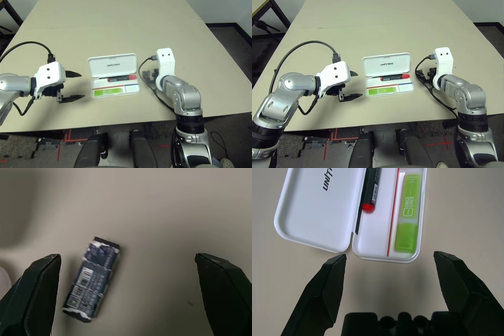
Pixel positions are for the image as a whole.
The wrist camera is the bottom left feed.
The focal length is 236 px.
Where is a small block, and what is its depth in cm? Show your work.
Location: (91, 278)
Opposite edges: (76, 318), (108, 241)
Size in pixels = √((108 − 76)² + (318 − 241)²) = 83 px
True size ≈ 4.3 cm
Depth = focal length × true size ÷ size in pixels = 236 × 4.3 ÷ 83 = 12.2 cm
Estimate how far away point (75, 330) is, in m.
0.12
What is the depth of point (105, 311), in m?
0.13
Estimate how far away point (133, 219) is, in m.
0.14
